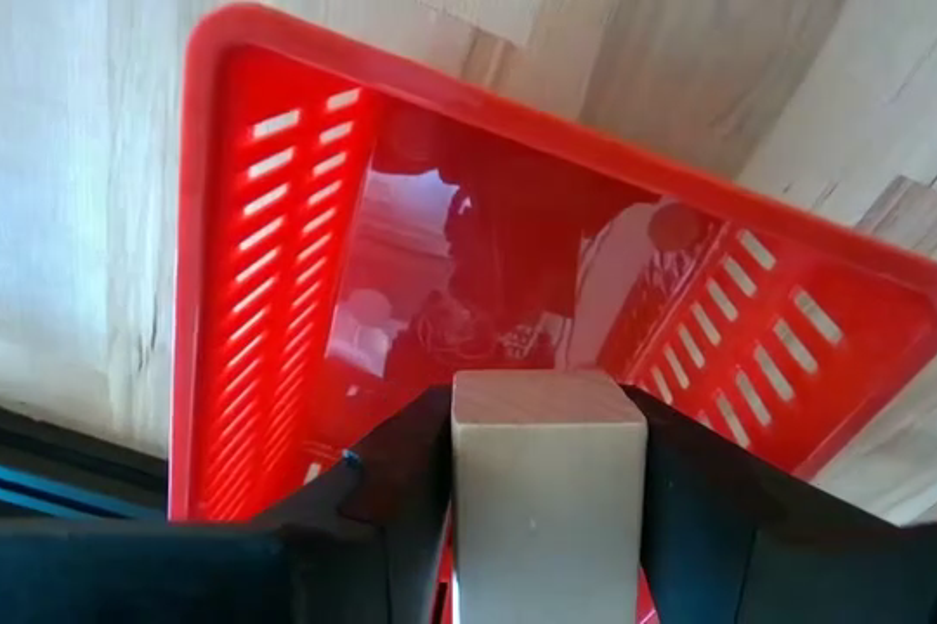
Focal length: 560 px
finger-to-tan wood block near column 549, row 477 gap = 2.6 cm
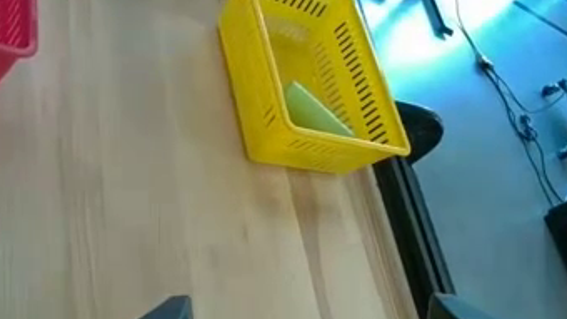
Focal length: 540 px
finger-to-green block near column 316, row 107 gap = 29.5 cm
